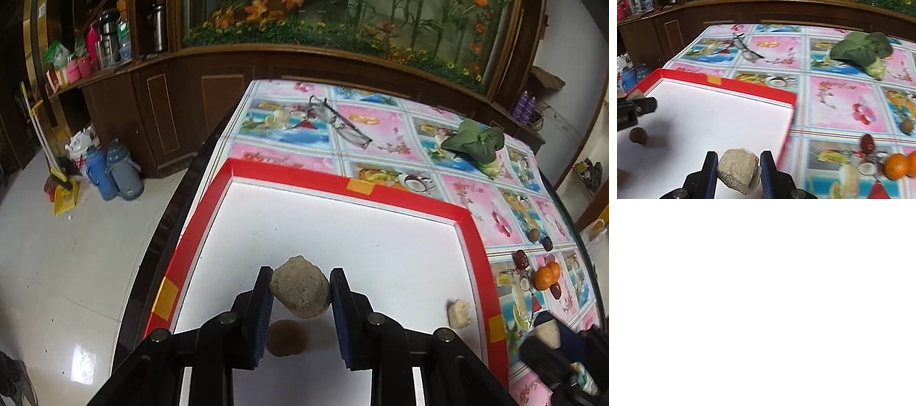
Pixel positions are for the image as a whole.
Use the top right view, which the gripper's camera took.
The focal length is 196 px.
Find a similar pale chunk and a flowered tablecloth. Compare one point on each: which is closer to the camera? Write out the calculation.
Similar pale chunk: at (737, 175), depth ~ 9.7 cm
Flowered tablecloth: at (851, 96), depth ~ 27.3 cm
Compare the depths: 9.7 < 27.3
Answer: similar pale chunk
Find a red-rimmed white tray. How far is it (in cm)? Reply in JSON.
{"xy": [790, 98], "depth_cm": 25.4}
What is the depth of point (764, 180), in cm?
9.2
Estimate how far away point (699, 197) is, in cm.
7.3
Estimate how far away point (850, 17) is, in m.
0.901
